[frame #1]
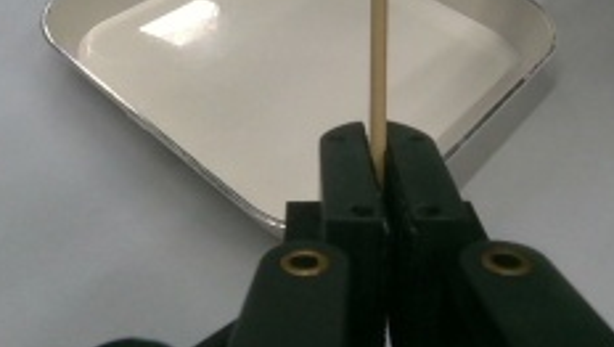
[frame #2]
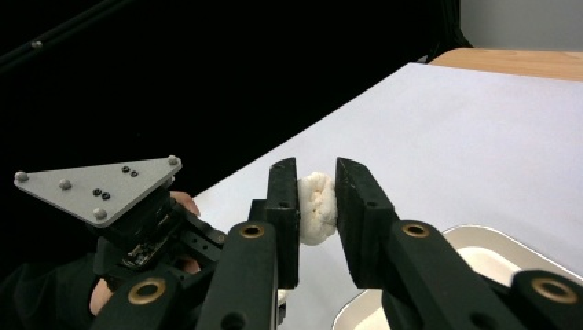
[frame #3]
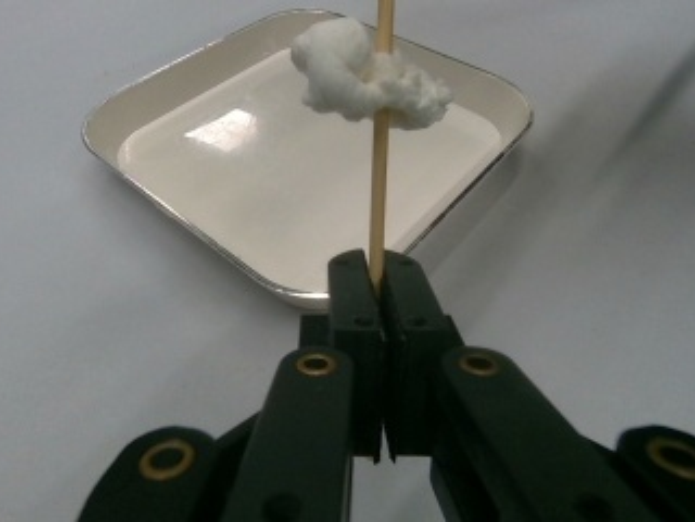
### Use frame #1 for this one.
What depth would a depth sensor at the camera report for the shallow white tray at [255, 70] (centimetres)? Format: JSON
{"value_cm": 21.3}

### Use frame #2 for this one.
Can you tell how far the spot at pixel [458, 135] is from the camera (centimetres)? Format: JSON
{"value_cm": 34.7}

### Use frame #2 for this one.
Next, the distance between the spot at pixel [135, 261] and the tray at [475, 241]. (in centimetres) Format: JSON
{"value_cm": 24.9}

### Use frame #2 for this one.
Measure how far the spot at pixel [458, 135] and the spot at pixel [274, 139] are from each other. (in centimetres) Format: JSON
{"value_cm": 93.7}

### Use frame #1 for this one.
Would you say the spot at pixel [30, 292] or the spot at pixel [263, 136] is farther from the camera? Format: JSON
{"value": "spot at pixel [263, 136]"}

